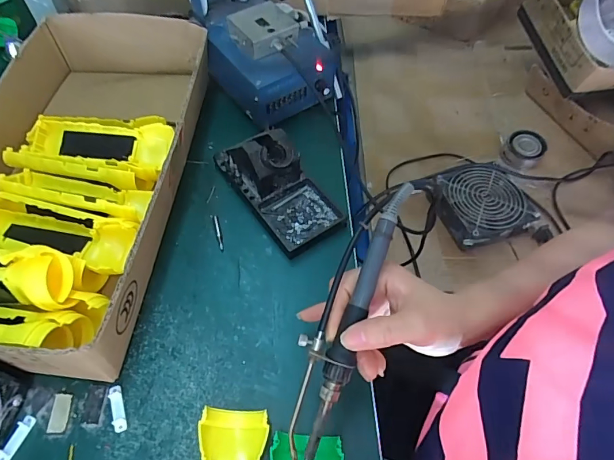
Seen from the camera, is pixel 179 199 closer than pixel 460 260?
Yes

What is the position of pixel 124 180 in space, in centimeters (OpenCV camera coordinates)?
(-19.2, -5.2, 43.0)

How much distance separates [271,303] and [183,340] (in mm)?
88

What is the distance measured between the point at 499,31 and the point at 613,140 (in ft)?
1.993

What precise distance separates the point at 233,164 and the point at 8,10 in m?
0.659

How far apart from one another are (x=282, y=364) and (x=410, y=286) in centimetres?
14.1

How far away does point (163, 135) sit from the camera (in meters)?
0.447

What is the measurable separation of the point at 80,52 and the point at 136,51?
82 millimetres

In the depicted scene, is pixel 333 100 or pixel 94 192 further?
pixel 333 100

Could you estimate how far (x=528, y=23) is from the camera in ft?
2.626

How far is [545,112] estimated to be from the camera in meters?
0.837

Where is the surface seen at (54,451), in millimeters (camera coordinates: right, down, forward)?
(-204, 178, 328)

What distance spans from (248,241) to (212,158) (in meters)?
0.128

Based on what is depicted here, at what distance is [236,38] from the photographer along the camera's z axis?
0.526m

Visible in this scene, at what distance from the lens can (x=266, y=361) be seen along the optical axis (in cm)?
37.1

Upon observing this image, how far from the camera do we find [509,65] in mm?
919

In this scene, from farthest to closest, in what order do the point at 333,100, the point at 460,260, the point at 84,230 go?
the point at 460,260, the point at 333,100, the point at 84,230

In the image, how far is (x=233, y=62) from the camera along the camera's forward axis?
1.645ft

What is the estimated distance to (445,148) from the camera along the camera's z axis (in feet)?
2.581

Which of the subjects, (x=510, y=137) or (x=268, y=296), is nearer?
(x=268, y=296)

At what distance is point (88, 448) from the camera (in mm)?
328

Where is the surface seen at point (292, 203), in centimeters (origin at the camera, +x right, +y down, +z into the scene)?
(-1.7, -2.9, 46.2)

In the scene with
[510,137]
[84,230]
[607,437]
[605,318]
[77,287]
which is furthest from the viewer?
[510,137]
